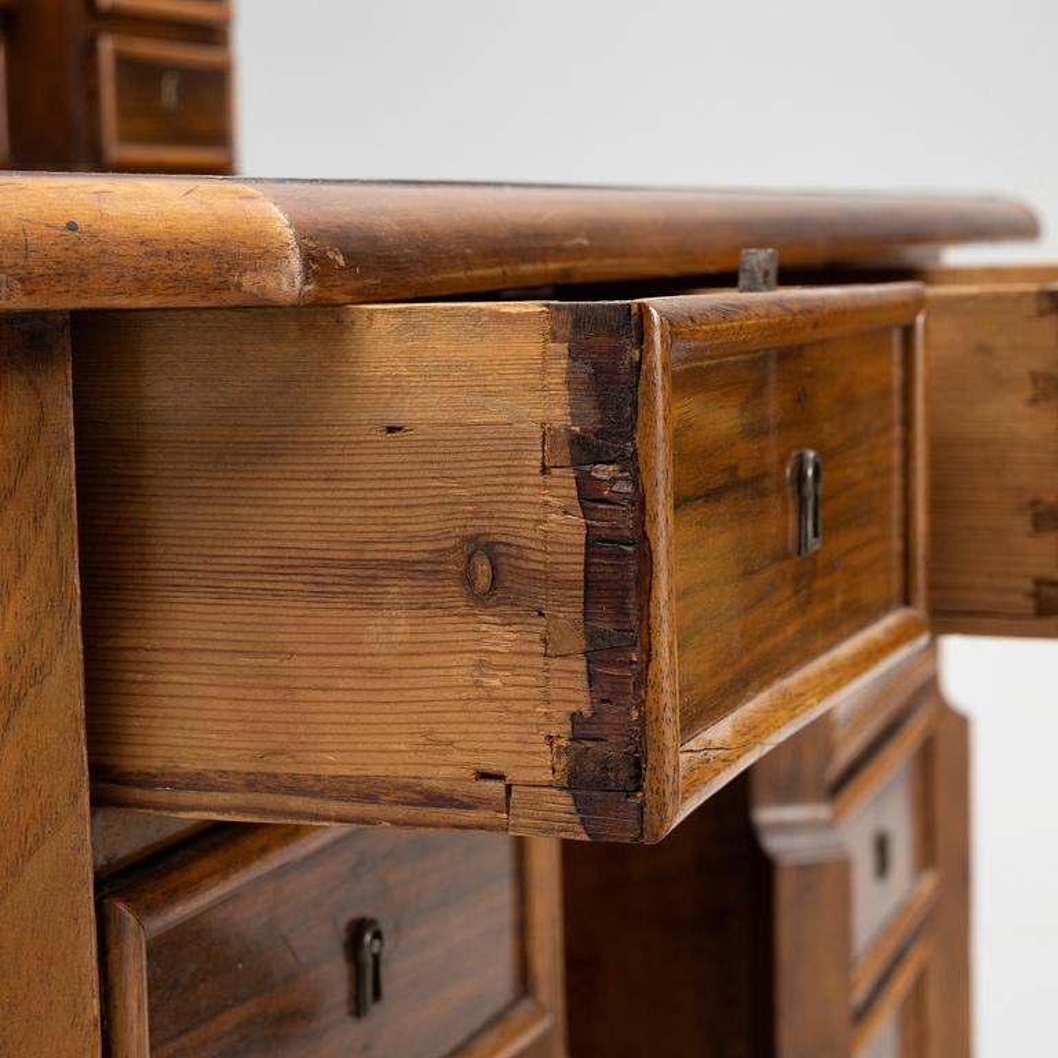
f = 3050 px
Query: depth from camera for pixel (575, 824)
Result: The camera sees pixel (575, 824) at a depth of 705mm.
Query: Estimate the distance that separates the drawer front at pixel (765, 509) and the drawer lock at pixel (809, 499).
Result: distance from the drawer front at pixel (765, 509) to the drawer lock at pixel (809, 499) is roughly 26mm
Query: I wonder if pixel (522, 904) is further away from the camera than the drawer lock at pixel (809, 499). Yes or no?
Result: Yes
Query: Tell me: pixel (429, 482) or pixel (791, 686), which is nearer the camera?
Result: Checking pixel (429, 482) against pixel (791, 686), the one with less depth is pixel (429, 482).
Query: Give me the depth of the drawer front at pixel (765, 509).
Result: The camera sees the drawer front at pixel (765, 509) at a depth of 795mm.
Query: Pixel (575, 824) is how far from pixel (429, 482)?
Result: Measured point to point, pixel (429, 482) and pixel (575, 824) are 86mm apart.
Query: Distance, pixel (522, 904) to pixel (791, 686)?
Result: Pixel (522, 904) and pixel (791, 686) sit about 168mm from each other.
